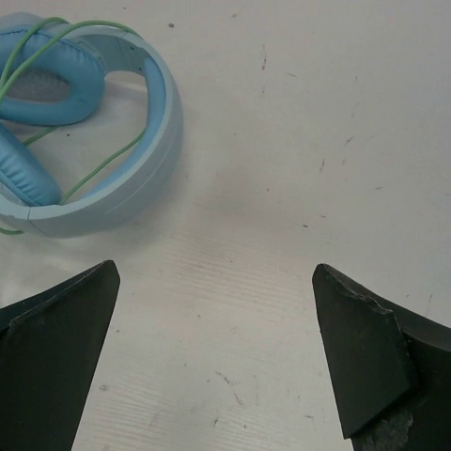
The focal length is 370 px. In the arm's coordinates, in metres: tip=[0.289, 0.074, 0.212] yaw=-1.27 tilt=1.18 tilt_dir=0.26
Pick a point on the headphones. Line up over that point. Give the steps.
Headphones: pixel (30, 69)
Going straight down, the gripper lands at: (204, 309)
Gap right in the image ≈ -0.150 m
Gap up in the image ≈ 0.183 m
Image right, in the arm's axes = (cos(yaw), sin(yaw)) = (cos(-1.27), sin(-1.27)) = (0.296, -0.955)
Image up, in the arm's axes = (-sin(yaw), cos(yaw)) = (0.955, 0.296)
Move = gap right × image right + gap up × image up = -0.150 × (0.296, -0.955) + 0.183 × (0.955, 0.296) = (0.130, 0.197) m
Goal = tip + move = (0.289, 0.074) + (0.130, 0.197) = (0.419, 0.271) m
Length of the move = √(0.130² + 0.197²) = 0.236 m
Lined up to begin with (within 0.02 m)? 0.236 ≥ 0.02, so no
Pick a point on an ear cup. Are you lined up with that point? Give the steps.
Ear cup: pixel (11, 163)
Going straight down, the gripper lands at: (204, 309)
Gap right in the image ≈ -0.148 m
Gap up in the image ≈ 0.097 m
Image right, in the arm's axes = (cos(yaw), sin(yaw)) = (cos(-1.27), sin(-1.27)) = (0.296, -0.955)
Image up, in the arm's axes = (-sin(yaw), cos(yaw)) = (0.955, 0.296)
Move = gap right × image right + gap up × image up = -0.148 × (0.296, -0.955) + 0.097 × (0.955, 0.296) = (0.049, 0.170) m
Goal = tip + move = (0.289, 0.074) + (0.049, 0.170) = (0.338, 0.244) m
Length of the move = √(0.049² + 0.170²) = 0.177 m
Lined up (within 0.02 m)? 0.177 ≥ 0.02, so no
